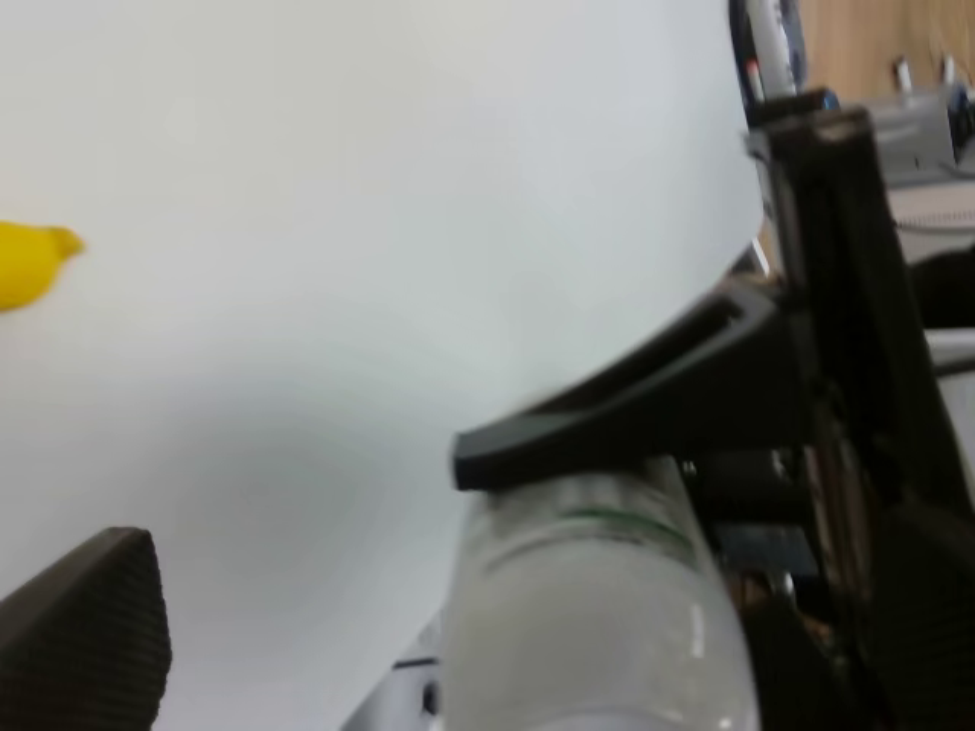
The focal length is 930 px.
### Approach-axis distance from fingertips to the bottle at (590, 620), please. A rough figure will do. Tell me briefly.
For the fingertips to be even with the bottle at (590, 620), the arm must advance 0.02m.

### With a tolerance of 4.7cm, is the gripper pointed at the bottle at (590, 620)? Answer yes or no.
Yes.

